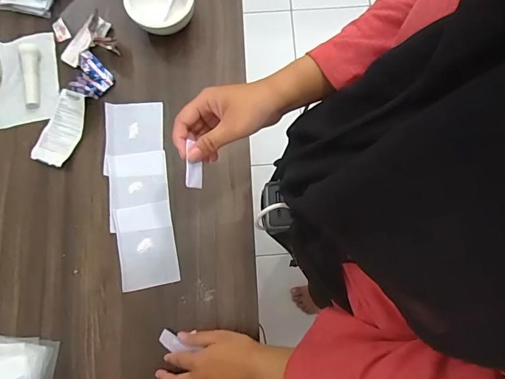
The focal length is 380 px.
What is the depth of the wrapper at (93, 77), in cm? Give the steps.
Endpoints: (89, 50), (70, 90)
True span ≈ 6.4 cm
Span in the image = √((89 - 70)² + (90 - 50)²) = 44 px
Depth = focal length · true span / span in the image = 380 · 6.4 / 44 = 55.3 cm
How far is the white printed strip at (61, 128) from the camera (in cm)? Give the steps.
Endpoints: (82, 94), (46, 165)
True span ≈ 11.2 cm
Span in the image = √((82 - 46)² + (165 - 94)²) = 80 px
Depth = focal length · true span / span in the image = 380 · 11.2 / 80 = 53.2 cm
